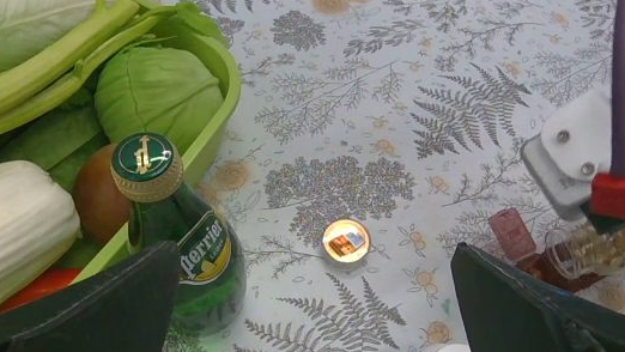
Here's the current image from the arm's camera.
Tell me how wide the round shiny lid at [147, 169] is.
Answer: 2.8 centimeters
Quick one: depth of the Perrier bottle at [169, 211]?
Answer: 21.5 centimeters
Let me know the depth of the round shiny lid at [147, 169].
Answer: 18.9 centimeters
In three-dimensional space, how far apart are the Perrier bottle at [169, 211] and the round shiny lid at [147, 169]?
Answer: 3.1 centimeters
